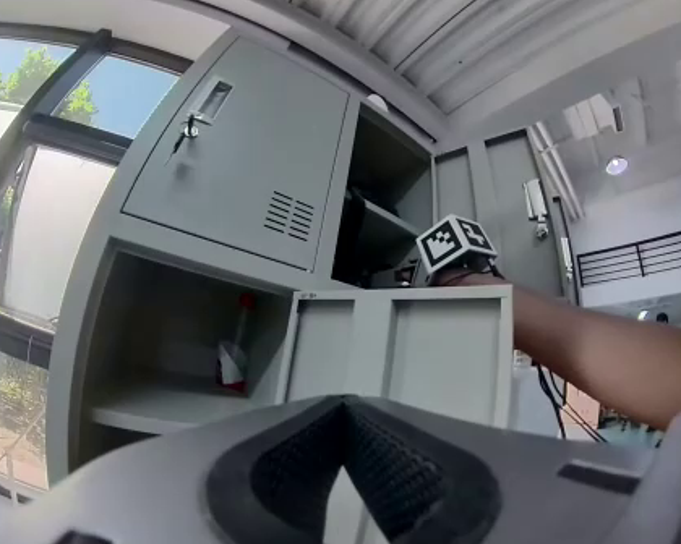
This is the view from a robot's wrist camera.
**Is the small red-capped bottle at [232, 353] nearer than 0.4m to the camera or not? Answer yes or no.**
no

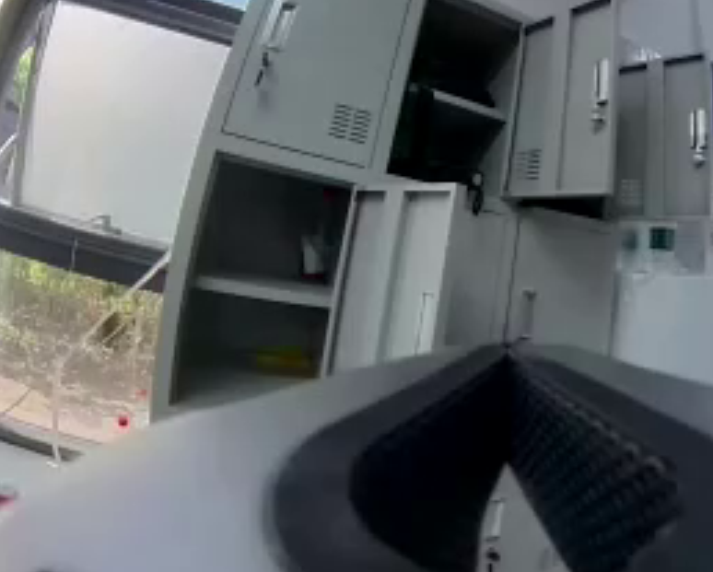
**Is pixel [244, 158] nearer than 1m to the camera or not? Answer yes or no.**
yes

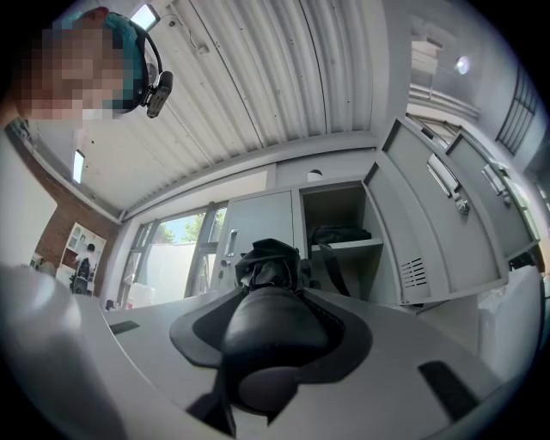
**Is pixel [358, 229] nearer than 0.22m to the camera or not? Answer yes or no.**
no

